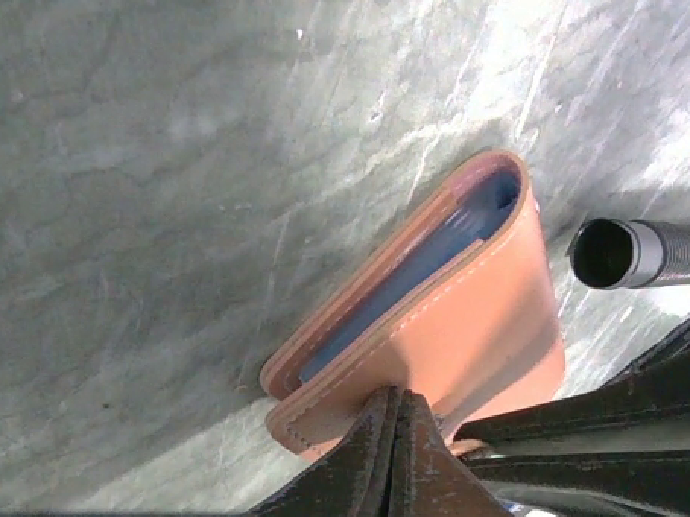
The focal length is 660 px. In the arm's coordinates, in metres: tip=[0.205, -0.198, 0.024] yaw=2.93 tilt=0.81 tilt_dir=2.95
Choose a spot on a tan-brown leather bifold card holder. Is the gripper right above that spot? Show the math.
Tan-brown leather bifold card holder: pixel (476, 315)
Spot straight below the gripper: (344, 355)
Error right in the picture ≈ 0.023 m
Error up in the picture ≈ 0.012 m
Picture right, in the arm's axes = (cos(yaw), sin(yaw)) = (cos(2.93), sin(2.93)) = (-0.978, 0.210)
Picture up, in the arm's axes = (-sin(yaw), cos(yaw)) = (-0.210, -0.978)
Move = error right × picture right + error up × picture up = 0.023 × (-0.978, 0.210) + 0.012 × (-0.210, -0.978) = (-0.025, -0.007) m
Target = tip + move = (0.205, -0.198) + (-0.025, -0.007) = (0.180, -0.205) m
Distance to move = √((-0.025)² + (-0.007)²) = 0.026 m
Lined up (within 0.02 m)? 0.026 ≥ 0.02, so no
